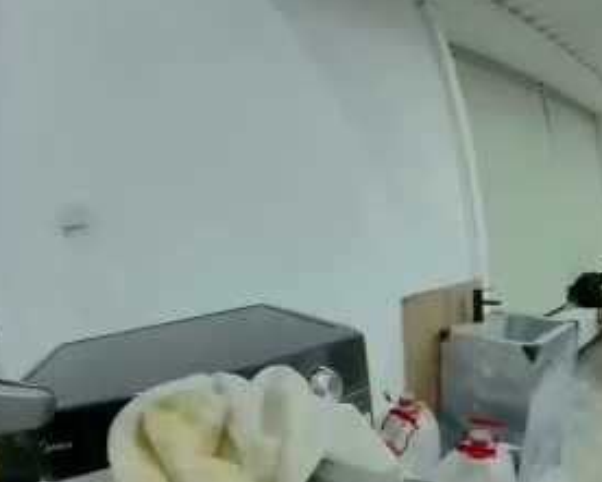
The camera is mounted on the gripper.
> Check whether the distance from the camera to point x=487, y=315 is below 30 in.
no
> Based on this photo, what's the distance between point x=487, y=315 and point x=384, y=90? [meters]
1.273 m
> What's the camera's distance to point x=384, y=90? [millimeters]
1619 mm
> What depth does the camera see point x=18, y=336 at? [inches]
31.2 in
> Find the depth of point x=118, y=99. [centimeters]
102.7 cm
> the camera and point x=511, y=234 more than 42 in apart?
yes
